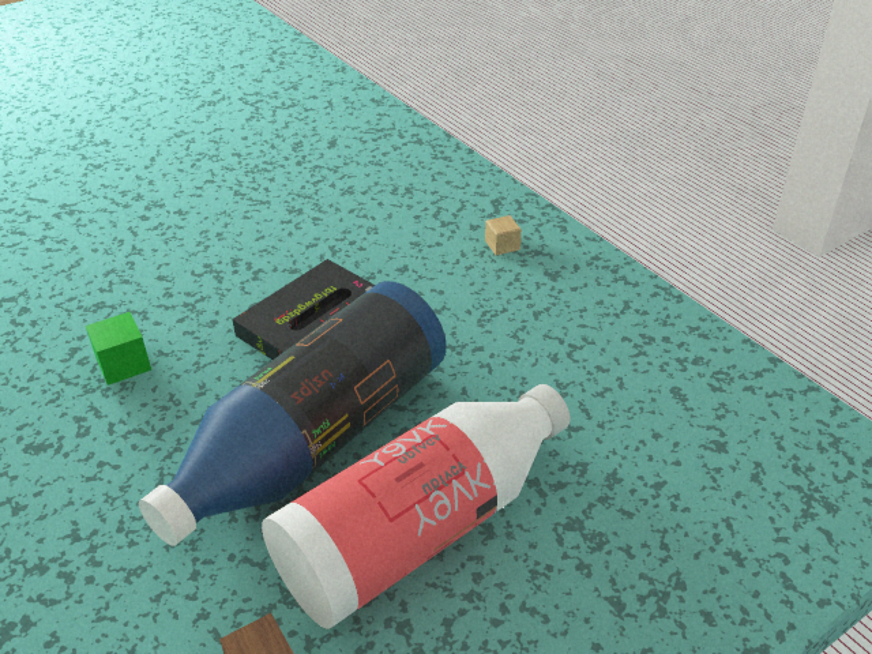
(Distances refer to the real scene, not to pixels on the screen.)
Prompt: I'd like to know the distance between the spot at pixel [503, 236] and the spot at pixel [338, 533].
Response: about 32.4 cm

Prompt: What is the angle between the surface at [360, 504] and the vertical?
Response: about 78°

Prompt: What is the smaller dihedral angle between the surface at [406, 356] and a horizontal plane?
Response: about 64°

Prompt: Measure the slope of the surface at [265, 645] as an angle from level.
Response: about 0°

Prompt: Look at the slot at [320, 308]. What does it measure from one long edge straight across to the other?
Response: about 1.3 cm

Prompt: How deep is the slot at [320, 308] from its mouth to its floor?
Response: about 0.7 cm

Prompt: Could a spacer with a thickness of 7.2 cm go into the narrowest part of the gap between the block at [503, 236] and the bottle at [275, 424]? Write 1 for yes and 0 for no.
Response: 1

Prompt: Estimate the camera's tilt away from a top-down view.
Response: about 49°

